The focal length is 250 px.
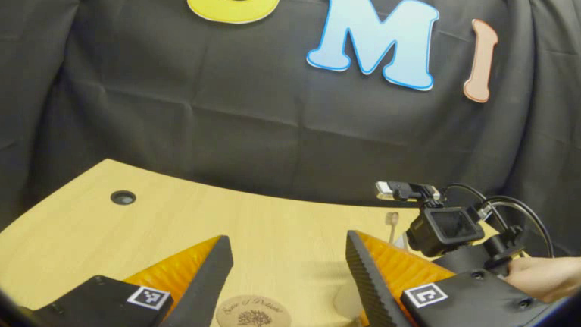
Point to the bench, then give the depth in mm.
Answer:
(273, 219), 574 mm

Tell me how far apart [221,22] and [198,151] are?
1.543ft

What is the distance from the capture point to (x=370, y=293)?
0.093 metres

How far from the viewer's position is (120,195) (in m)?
0.475

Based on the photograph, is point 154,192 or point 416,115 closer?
point 154,192

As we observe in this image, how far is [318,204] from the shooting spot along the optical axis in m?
0.686

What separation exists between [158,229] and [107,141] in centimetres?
58.3

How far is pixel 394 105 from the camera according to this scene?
0.697 metres

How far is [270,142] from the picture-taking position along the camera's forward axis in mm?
746

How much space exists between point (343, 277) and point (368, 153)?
0.473 m

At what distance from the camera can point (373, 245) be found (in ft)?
0.431

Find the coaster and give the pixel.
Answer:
(253,318)

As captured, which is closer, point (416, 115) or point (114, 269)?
point (114, 269)

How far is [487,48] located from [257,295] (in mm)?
1105

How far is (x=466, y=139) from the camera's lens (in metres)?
0.738

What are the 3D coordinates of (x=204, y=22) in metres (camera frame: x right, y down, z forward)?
(-0.267, -0.475, 0.585)

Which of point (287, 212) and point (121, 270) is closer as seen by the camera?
point (121, 270)

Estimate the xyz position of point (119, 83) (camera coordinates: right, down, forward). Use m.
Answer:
(-0.605, -0.289, 0.653)

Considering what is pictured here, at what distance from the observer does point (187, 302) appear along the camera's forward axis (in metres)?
0.077
